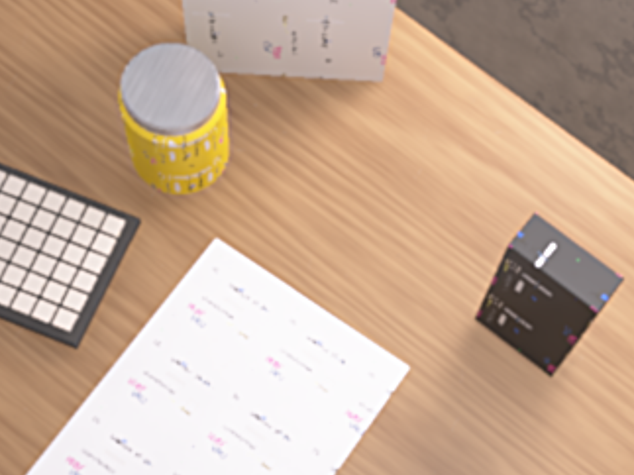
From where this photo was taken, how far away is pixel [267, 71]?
That's 1231 millimetres.
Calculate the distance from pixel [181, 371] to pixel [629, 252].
It's about 424 millimetres.
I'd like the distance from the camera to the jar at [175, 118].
Depth: 1075 millimetres.
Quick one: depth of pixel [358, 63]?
1211 millimetres, roughly.
